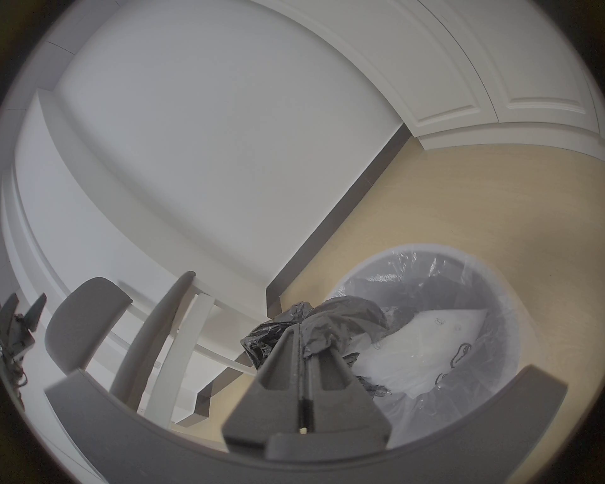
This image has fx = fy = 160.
Looking at this photo, what's the depth of point x=264, y=335 in cm?
Answer:
10.5
does point x=400, y=142 sit closer to the lens than point x=394, y=197 does
Answer:
nope
Depth of point x=223, y=303 from the viewer in cm?
Answer:
35.2
Which one is less deep in the scene, point x=217, y=147 or point x=205, y=305?
Answer:
point x=205, y=305
Where along the depth axis is point x=160, y=197, counting from the camera in cm?
Answer:
60.6
How far from point x=223, y=303 is point x=264, y=335 in cm?
Answer:
30.6
